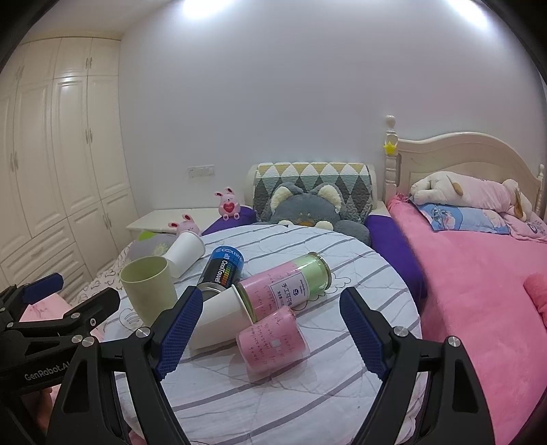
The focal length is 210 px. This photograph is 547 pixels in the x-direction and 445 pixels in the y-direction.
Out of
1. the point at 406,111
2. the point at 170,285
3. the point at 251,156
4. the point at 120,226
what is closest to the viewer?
the point at 170,285

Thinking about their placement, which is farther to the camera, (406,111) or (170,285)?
(406,111)

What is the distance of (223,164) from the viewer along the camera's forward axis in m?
1.409

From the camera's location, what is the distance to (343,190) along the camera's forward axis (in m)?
1.063

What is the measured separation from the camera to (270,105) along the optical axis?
113.0 cm

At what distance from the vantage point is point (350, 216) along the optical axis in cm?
103.1

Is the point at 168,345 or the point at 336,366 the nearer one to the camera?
the point at 168,345

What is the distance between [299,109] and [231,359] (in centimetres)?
127.0

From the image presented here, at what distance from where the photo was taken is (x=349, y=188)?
1058 millimetres

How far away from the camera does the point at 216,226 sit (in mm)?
1011

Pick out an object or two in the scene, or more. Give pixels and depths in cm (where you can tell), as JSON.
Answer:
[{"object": "pink bed", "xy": [478, 291]}, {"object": "pink cup", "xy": [272, 339], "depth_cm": 20.3}, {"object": "pink-green can", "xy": [285, 287], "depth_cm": 28.2}]

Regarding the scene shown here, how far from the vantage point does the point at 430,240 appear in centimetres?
69.8

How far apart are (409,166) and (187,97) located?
1.573 meters

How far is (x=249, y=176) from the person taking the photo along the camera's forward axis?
1.245 metres

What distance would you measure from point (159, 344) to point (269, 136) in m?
1.336

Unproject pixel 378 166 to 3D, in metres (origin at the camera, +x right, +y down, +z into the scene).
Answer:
(0.657, -0.410, 1.115)

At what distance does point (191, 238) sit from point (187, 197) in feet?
4.393

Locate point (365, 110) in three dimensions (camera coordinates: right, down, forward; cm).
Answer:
(55.0, -72.0, 98.2)
